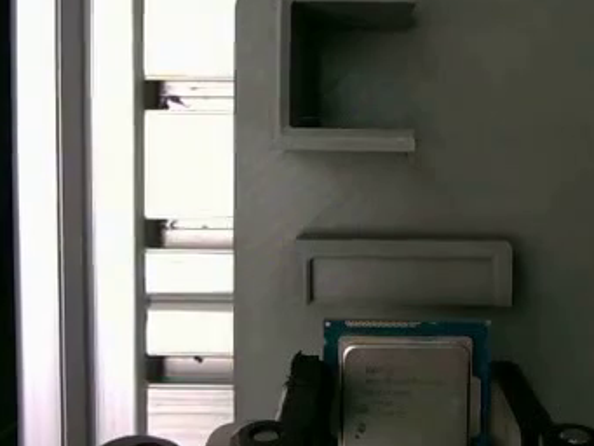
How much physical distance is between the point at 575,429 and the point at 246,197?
11.0 cm

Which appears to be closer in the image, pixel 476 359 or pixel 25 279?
pixel 476 359

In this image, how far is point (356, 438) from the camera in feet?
0.519

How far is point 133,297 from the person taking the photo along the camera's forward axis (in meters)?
0.209

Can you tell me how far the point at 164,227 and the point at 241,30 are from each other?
0.061 metres

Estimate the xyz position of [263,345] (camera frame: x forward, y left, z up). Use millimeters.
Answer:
(200, 9, -34)

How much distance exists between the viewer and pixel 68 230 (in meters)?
0.209

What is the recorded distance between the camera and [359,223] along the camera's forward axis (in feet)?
0.633

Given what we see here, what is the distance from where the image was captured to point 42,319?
0.693 feet

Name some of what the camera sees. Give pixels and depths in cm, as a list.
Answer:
- cpu (406, 405): 15.6 cm

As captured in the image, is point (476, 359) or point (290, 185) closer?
point (476, 359)

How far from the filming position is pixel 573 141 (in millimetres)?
184

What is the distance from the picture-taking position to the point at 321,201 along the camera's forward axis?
193 mm

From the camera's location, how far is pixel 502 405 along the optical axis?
0.139m

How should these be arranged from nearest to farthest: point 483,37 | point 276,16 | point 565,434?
point 565,434
point 276,16
point 483,37

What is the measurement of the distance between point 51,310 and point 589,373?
156mm

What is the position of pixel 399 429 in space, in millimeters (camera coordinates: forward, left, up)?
(157, -23, -46)

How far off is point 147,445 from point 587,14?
15.2 centimetres
